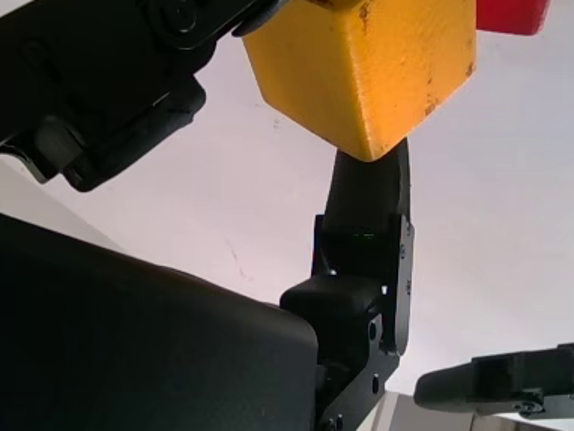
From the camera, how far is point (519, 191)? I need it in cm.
I'd say 33.2 centimeters.
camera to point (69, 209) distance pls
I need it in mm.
That's 667 millimeters.
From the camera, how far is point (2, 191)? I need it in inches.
Close to 24.5 inches.
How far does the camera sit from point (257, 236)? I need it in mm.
Around 524 millimeters.
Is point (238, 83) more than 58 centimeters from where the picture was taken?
no
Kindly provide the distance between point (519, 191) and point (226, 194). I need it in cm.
I get 23.0 centimeters.
